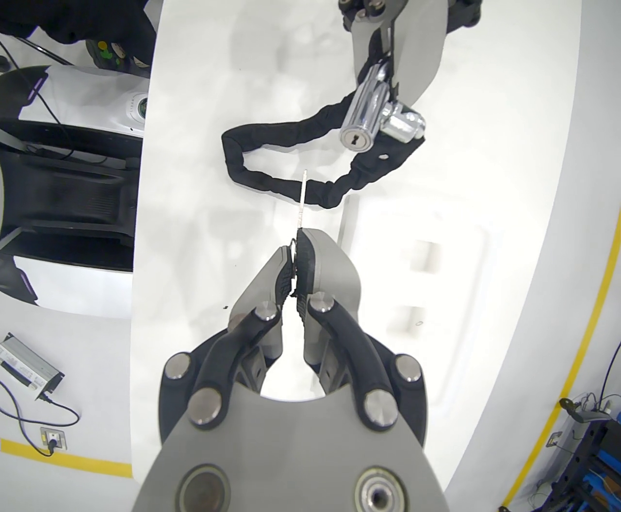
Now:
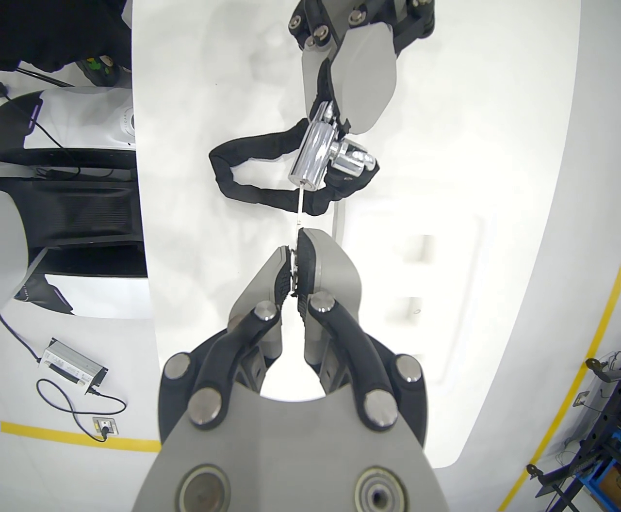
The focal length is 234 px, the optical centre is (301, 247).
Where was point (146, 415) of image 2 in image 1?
[99, 431]
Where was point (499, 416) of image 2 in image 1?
[476, 454]
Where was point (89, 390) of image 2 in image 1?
[41, 395]
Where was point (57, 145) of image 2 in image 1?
[55, 120]
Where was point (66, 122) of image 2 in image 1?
[68, 100]
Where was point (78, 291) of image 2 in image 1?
[47, 279]
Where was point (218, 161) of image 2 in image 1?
[230, 143]
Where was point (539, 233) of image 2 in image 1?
[535, 255]
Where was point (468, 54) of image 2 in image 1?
[479, 79]
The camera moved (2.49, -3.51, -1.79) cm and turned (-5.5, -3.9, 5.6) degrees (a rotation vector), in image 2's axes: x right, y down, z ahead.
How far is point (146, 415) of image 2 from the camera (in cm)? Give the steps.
In image 1: (99, 431)
Lens distortion: too large to triangulate
Depth ≈ 110.3 cm
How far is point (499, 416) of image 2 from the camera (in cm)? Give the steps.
In image 1: (476, 454)
Lens distortion: too large to triangulate
Depth ≈ 133.1 cm
